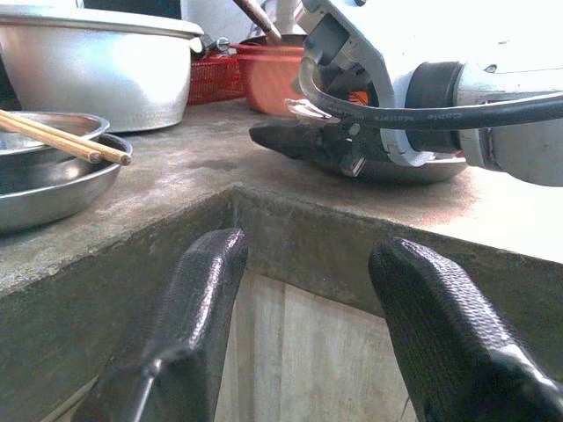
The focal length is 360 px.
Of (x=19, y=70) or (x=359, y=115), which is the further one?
(x=19, y=70)

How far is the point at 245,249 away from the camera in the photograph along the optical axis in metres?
0.105

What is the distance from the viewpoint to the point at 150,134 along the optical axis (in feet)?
1.399

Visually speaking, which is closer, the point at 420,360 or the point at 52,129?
the point at 420,360

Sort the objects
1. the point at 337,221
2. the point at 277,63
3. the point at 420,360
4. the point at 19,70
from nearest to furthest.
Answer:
the point at 420,360 → the point at 337,221 → the point at 19,70 → the point at 277,63

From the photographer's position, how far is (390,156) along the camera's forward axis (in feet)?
0.765

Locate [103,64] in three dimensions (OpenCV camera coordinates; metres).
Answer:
(-0.182, -0.147, 0.361)

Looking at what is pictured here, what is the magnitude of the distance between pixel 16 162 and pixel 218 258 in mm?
164

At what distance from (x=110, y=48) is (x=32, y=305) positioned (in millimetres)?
289

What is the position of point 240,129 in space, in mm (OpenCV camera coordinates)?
(-56, -105, 471)

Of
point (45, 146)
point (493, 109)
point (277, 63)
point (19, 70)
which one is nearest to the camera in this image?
point (493, 109)

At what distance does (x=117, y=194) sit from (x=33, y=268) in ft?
0.307

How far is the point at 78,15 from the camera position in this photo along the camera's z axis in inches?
12.86

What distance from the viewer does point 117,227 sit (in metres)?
0.205

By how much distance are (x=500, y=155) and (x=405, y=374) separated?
15.2 cm

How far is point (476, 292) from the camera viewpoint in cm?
6.8

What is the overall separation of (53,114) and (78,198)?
13.0cm

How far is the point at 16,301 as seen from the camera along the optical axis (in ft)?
0.501

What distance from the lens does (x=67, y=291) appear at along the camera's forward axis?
17.2 cm

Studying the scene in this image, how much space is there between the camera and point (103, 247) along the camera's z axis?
0.611 ft

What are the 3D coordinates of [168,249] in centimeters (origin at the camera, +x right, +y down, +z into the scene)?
(-7.3, 2.5, 22.8)

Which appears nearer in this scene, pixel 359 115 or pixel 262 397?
pixel 359 115

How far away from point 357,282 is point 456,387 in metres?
0.195
